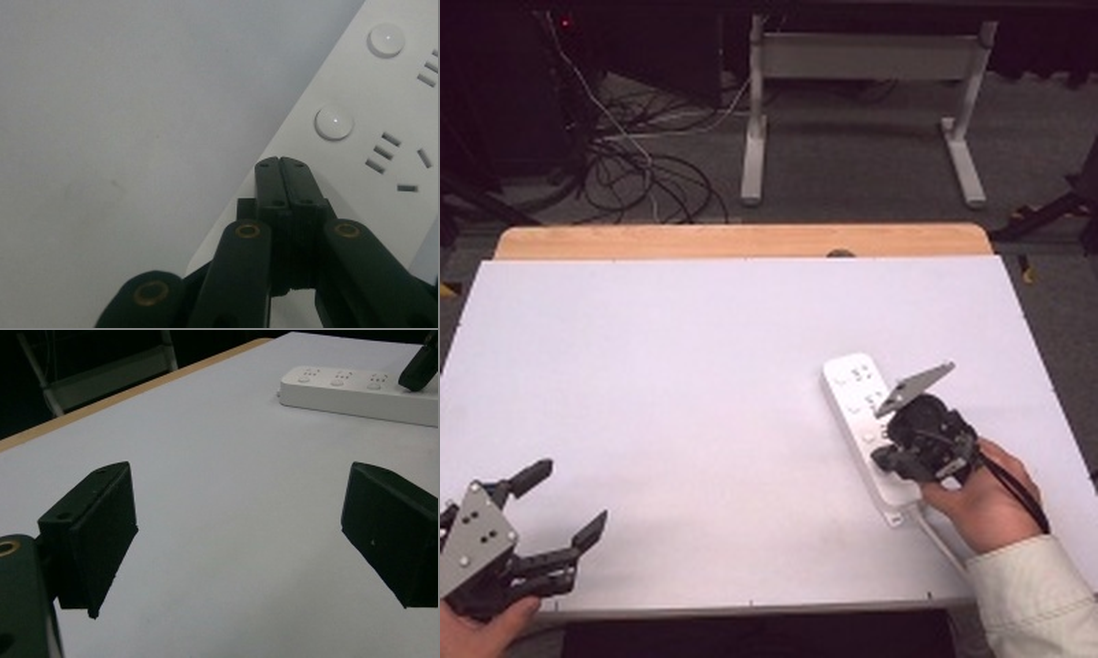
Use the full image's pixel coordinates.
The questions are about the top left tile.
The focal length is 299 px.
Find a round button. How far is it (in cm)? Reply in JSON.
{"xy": [334, 123], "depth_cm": 11.5}
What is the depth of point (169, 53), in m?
0.158
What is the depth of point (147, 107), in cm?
15.2
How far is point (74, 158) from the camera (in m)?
0.148
